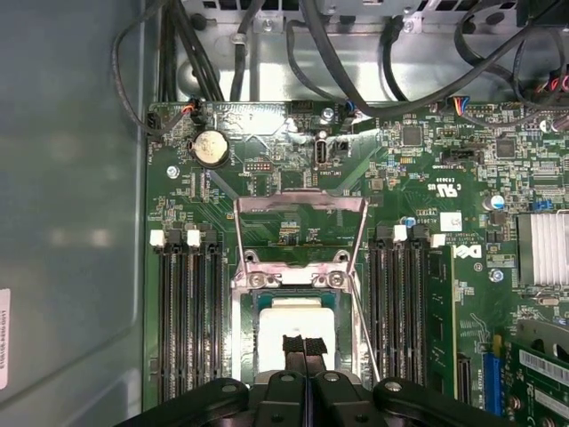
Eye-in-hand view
* **the cpu at (289, 318) z-depth:** 8 in
* **the surface at (5, 124) z-depth:** 4 in
* **the surface at (508, 346) z-depth:** 8 in
* **the surface at (326, 231) z-depth:** 8 in
* **the surface at (499, 34) z-depth:** 9 in
* **the surface at (353, 353) z-depth:** 8 in
